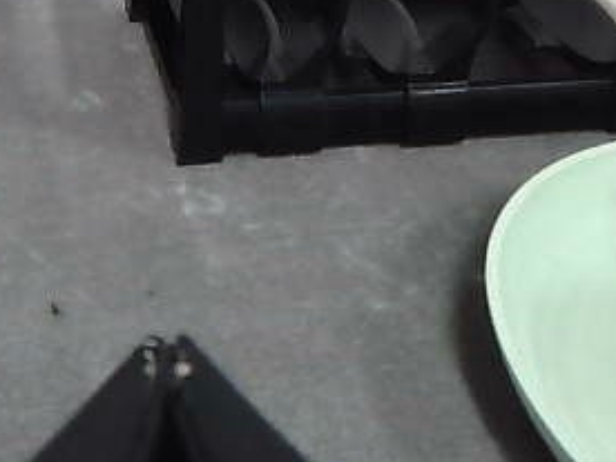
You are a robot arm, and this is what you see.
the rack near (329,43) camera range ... 37.1 centimeters.
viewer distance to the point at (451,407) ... 27.8 centimeters.
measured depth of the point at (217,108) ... 33.8 centimeters.
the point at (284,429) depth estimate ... 26.4 centimeters.
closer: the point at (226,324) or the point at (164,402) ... The point at (164,402).
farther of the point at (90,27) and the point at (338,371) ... The point at (90,27).
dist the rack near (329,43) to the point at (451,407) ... 15.0 centimeters.
